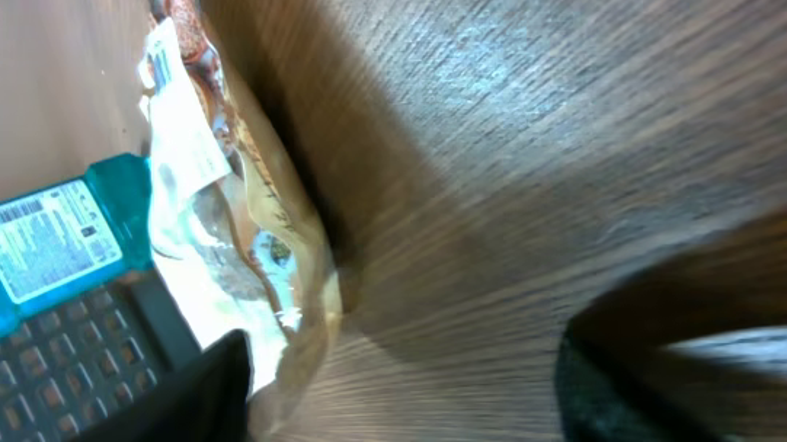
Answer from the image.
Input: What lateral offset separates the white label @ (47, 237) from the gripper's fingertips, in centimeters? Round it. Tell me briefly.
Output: 20 centimetres to the left.
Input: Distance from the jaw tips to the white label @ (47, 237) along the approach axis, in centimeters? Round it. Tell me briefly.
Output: Approx. 15 centimetres.
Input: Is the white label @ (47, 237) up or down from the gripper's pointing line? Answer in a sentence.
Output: Move down.
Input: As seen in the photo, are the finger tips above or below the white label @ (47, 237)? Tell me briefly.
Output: The finger tips appear below the white label @ (47, 237) in the photo.
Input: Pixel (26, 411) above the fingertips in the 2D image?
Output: No.
